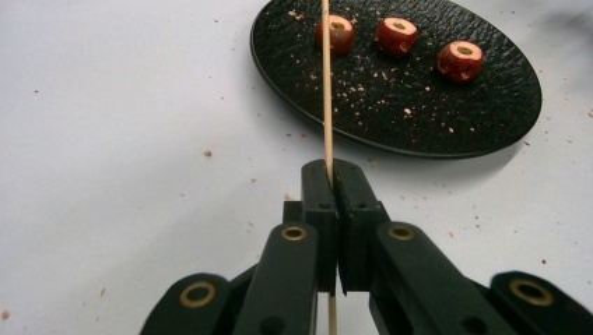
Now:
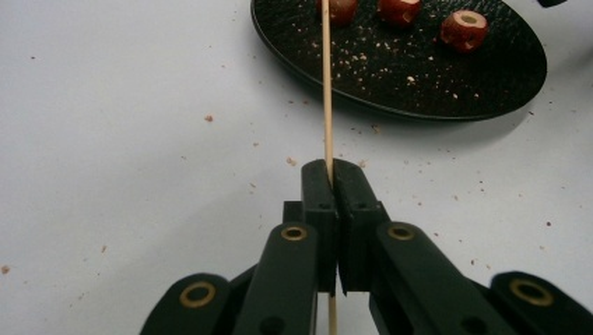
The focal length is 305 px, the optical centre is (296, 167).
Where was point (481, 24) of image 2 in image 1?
[477, 56]
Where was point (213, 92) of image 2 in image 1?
[212, 126]
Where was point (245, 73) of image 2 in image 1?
[244, 105]
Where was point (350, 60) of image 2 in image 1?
[347, 92]
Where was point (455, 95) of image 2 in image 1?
[450, 129]
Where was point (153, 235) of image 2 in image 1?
[151, 276]
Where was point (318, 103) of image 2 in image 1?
[316, 137]
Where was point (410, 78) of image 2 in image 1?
[407, 111]
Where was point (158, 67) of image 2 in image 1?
[159, 100]
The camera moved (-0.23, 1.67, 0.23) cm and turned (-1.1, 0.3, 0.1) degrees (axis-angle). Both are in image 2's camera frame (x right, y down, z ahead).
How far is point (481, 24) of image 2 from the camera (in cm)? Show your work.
Same point in image 1: (477, 56)
Lens distortion: small
With the camera's turn undone = (477, 56) rotated by (1.1, -0.3, -0.1) degrees = (476, 49)
Parallax in y = 49 - 24 = 25 px
Pixels from centre = 49 - 167 = -118 px
Depth = (focal length · move down - pixels from centre · move ahead) / parallax = (305 · 1.67 - (-118) · 0.23) / 25 = (509.35 - (-27.14)) / 25 = 536.49 / 25 = 21.5 cm
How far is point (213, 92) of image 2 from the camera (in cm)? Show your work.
Same point in image 1: (212, 126)
Lens distortion: small
With the camera's turn undone = (212, 126) rotated by (1.1, -0.3, -0.1) degrees = (210, 120)
Parallax in y = 120 - 92 = 28 px
Pixels from centre = 120 - 167 = -47 px
Depth = (focal length · move down - pixels from centre · move ahead) / parallax = (305 · 1.67 - (-47) · 0.23) / 28 = (509.35 - (-10.81)) / 28 = 520.16 / 28 = 18.6 cm
